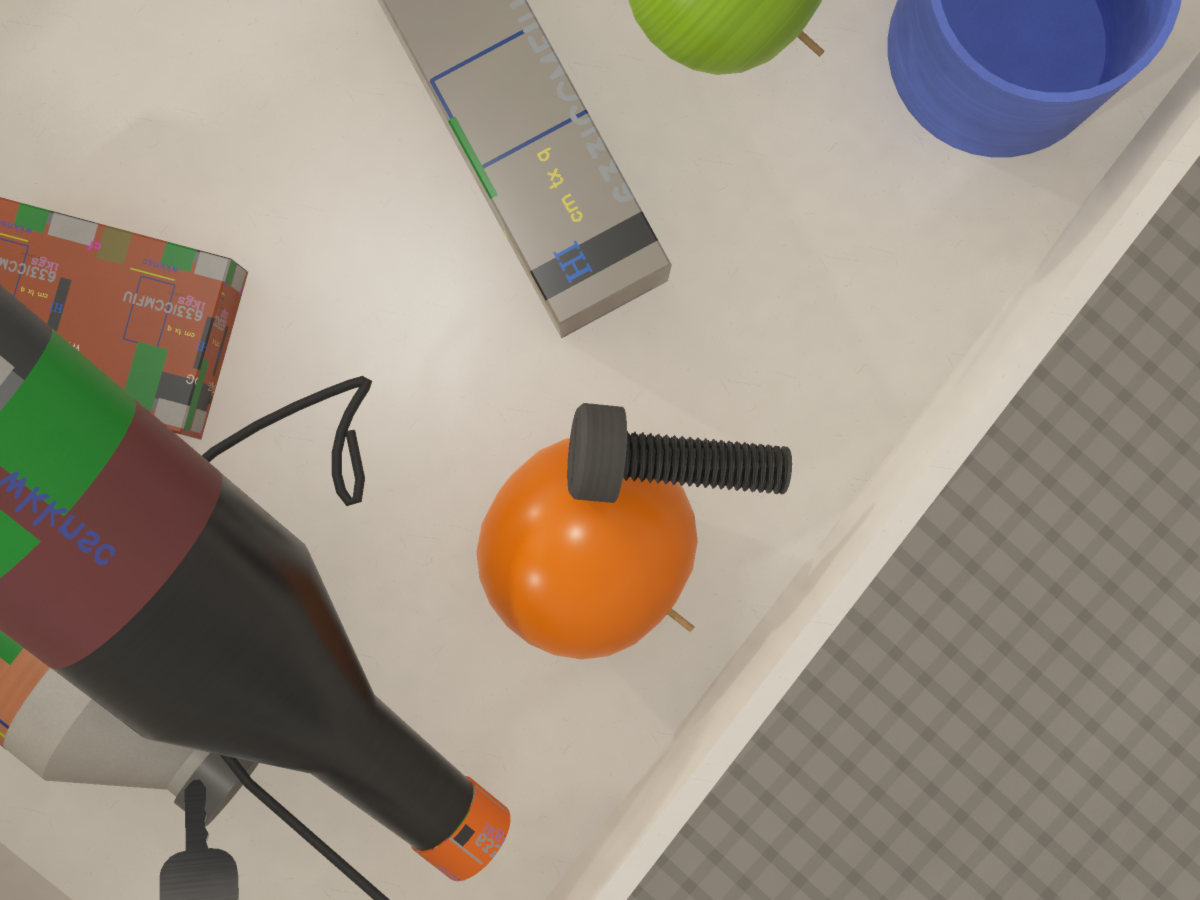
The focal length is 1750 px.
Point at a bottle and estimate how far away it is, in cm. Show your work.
Position in the image: (195, 603)
Edges: (120, 719), (284, 527)
Size in pixels = √((284 − 120)² + (719 − 527)²) = 253 px
Physical size ≈ 7.4 cm
Depth = focal length × physical size ÷ size in pixels = 1750 × 7.4 ÷ 253 = 51.2 cm
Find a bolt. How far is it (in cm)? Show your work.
Position in the image: (663, 459)
Edges: (568, 450), (791, 470)
Size in pixels = √((791 − 568)² + (470 − 450)²) = 224 px
Physical size ≈ 7.1 cm
Depth = focal length × physical size ÷ size in pixels = 1750 × 7.1 ÷ 224 = 55.5 cm
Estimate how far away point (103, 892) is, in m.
0.622
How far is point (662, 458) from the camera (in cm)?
54.4
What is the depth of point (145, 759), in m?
0.571
